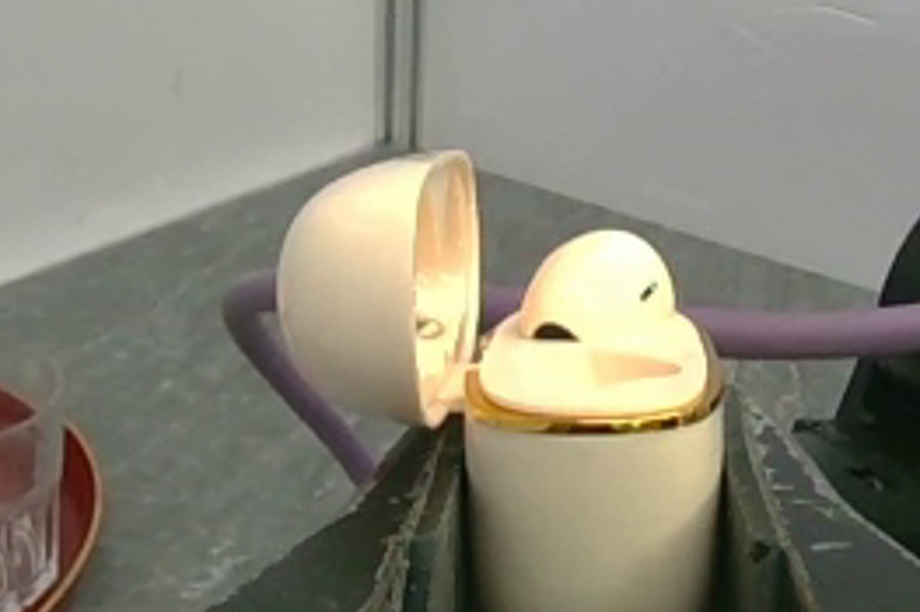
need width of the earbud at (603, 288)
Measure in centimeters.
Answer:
About 1.3 centimeters
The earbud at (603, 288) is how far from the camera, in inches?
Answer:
About 4.7 inches
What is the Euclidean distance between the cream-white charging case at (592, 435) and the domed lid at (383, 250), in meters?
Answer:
About 0.023 meters
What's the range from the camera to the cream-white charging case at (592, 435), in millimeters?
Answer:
About 108 millimeters
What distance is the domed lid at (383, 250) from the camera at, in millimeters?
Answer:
About 111 millimeters
